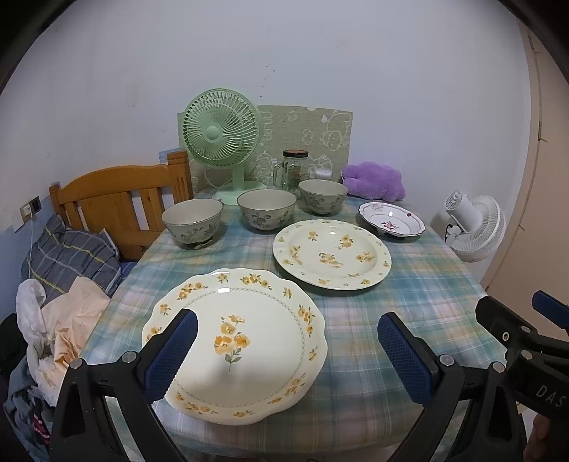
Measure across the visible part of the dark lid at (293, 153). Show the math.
True size ≈ 7.0 cm
Edges: (282, 153), (308, 153)
Size in the image = 308 - 282 = 26 px
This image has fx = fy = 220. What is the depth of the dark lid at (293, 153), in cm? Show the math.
Distance = focal length × true size / size in the image = 220 × 7.0 / 26 = 59.2 cm
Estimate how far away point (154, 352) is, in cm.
6.7
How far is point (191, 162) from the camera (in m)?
0.68
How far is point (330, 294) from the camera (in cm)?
31.6
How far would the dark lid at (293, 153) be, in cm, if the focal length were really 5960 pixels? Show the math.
Distance = focal length × true size / size in the image = 5960 × 7.0 / 26 = 1604.6 cm
